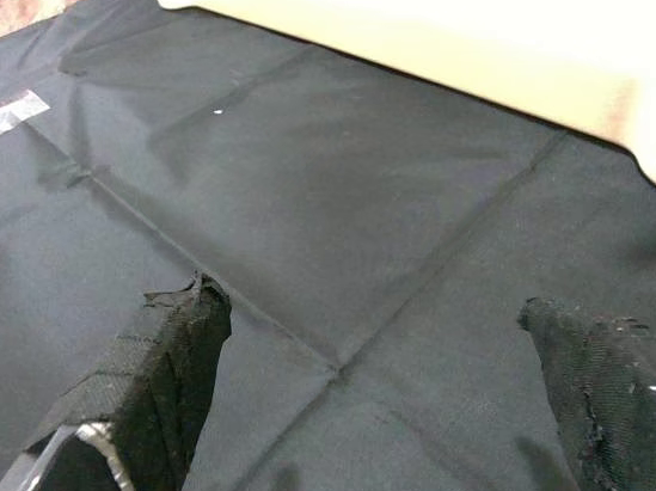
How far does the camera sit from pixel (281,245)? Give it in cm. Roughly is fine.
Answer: 24 centimetres
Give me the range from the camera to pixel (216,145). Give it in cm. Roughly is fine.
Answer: 31 centimetres
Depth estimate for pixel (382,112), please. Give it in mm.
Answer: 296 millimetres
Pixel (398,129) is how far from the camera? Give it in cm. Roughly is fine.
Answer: 28 centimetres
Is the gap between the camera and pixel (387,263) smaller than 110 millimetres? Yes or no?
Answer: no
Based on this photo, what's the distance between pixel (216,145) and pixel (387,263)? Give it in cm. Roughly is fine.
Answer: 14 centimetres
